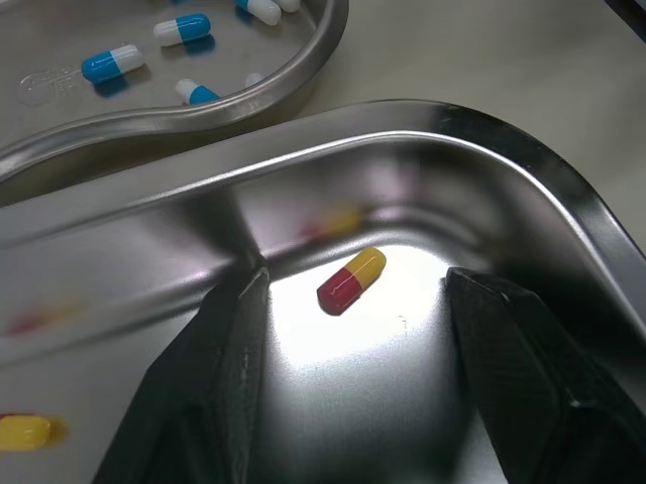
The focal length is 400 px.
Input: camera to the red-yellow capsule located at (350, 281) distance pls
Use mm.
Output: ~100 millimetres.
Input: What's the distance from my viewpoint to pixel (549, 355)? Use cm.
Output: ~6.6 centimetres.
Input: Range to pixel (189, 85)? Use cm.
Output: ~12.8 centimetres.
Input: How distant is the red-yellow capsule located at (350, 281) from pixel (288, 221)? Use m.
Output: ~0.022 metres.
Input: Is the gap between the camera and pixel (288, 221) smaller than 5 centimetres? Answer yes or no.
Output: No.
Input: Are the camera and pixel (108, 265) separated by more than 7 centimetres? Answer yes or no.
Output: Yes.
